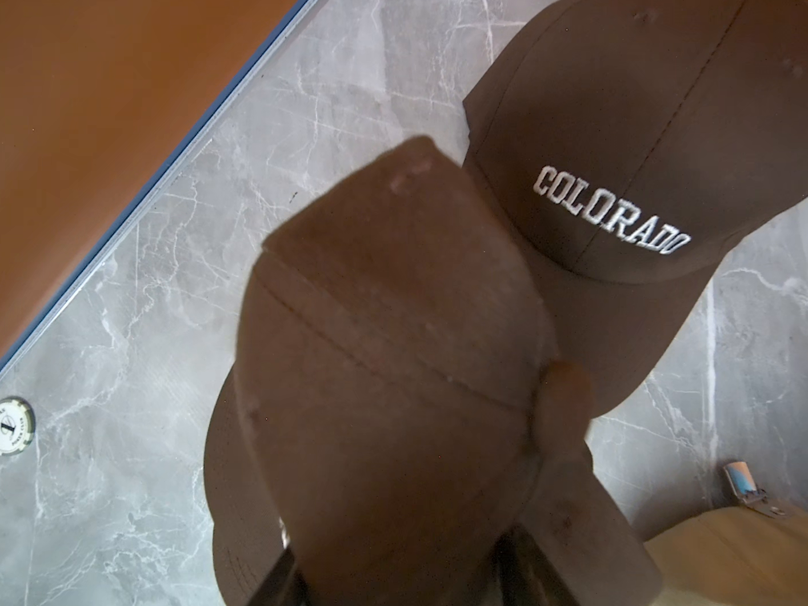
Compute the distance from the fingertips to the poker chip at pixel (x=10, y=425). Answer in a sentence.

The distance from the fingertips to the poker chip at pixel (x=10, y=425) is 360 millimeters.

